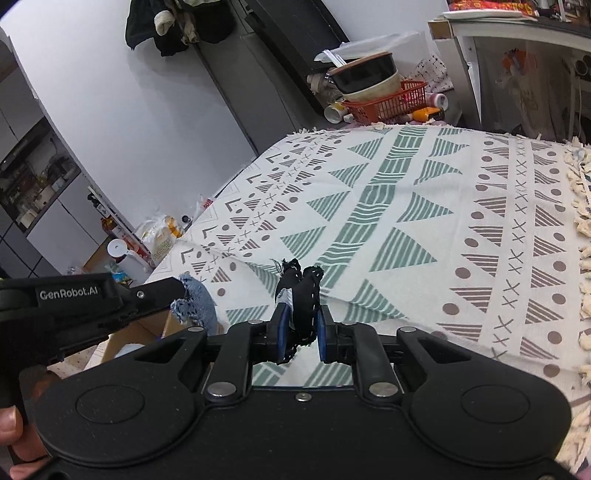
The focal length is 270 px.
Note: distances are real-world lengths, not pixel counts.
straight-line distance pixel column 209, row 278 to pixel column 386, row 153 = 39 cm
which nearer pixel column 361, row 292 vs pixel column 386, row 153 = pixel column 361, row 292
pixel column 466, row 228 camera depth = 29 cm
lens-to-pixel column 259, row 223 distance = 51 cm
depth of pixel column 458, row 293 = 25 cm
